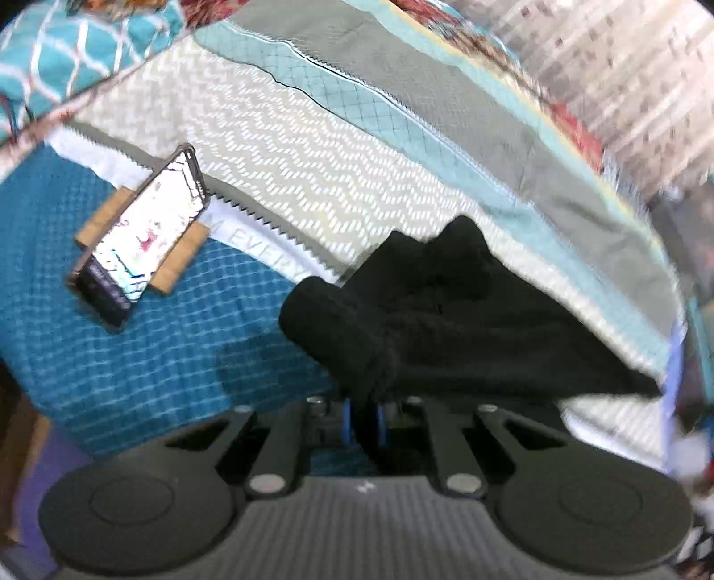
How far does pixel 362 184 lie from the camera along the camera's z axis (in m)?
0.407

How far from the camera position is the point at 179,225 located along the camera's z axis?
252mm

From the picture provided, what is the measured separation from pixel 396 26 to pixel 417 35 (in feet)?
0.167

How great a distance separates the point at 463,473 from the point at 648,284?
924 mm

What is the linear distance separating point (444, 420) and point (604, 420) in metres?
0.548

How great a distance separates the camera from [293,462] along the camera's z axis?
0.066m

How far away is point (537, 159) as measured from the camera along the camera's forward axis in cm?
59.0

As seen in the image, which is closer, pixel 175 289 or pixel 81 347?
pixel 81 347

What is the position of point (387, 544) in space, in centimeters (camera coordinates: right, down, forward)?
(0.3, 3.8, 4.4)

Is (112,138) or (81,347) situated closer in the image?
(81,347)

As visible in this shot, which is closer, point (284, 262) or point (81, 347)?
point (81, 347)

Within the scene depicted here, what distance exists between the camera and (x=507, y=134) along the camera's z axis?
57.2 cm

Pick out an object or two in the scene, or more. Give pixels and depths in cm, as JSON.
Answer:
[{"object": "phone", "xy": [142, 231], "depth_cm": 21.0}]

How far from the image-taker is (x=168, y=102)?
32.6cm

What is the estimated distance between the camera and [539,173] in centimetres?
58.4

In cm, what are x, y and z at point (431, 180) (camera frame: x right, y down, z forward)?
(9.9, -19.7, 48.2)

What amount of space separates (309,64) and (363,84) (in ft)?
0.331

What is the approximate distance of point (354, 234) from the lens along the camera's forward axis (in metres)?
0.361
